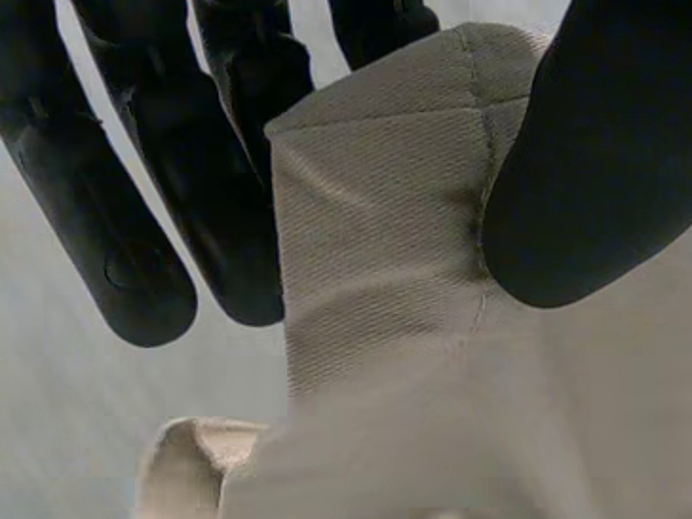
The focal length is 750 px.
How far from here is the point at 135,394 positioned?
60.9 cm

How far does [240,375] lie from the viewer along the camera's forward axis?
63.1 cm

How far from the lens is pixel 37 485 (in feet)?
1.915

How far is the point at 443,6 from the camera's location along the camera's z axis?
27.92 inches

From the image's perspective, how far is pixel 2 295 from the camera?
59.4cm

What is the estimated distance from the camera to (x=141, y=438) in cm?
60.6

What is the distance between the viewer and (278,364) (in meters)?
0.640

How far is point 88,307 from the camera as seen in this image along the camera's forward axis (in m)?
0.608

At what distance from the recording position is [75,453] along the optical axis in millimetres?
593
